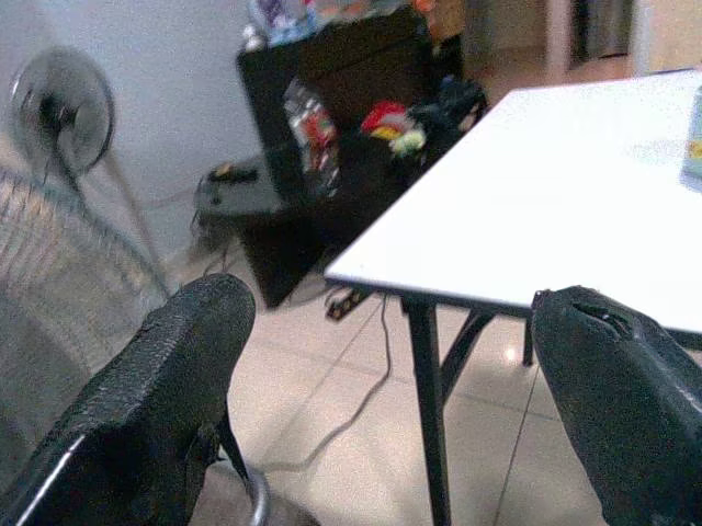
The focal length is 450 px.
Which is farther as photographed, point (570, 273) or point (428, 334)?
point (428, 334)

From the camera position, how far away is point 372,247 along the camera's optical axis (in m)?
0.455

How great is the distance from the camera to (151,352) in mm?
66

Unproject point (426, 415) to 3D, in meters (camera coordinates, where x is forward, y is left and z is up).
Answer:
(0.574, -0.092, -0.192)

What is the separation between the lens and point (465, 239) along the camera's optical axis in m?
0.427

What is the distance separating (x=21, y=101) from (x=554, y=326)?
159.0 cm

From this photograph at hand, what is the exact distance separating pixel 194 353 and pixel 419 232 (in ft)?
1.314

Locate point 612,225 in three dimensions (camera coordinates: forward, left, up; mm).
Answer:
(395, -229, 36)

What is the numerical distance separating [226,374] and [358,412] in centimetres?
104.4

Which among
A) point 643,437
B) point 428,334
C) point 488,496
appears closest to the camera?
point 643,437

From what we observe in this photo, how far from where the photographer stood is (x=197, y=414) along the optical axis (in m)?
0.072

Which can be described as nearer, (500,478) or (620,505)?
(620,505)

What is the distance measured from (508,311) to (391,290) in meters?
0.103

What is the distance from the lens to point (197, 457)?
72 millimetres

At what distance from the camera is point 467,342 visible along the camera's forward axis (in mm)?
634

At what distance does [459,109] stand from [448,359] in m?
1.017

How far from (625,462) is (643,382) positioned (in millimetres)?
13

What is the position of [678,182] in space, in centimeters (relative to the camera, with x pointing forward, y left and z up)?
(42.9, -31.2, 8.0)

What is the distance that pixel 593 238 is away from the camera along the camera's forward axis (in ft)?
1.259

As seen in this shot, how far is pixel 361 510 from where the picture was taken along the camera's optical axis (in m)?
0.884

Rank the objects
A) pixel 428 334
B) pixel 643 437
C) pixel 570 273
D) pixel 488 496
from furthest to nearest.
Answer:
pixel 488 496 → pixel 428 334 → pixel 570 273 → pixel 643 437

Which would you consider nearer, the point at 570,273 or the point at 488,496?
the point at 570,273

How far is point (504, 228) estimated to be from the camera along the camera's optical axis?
1.409 ft
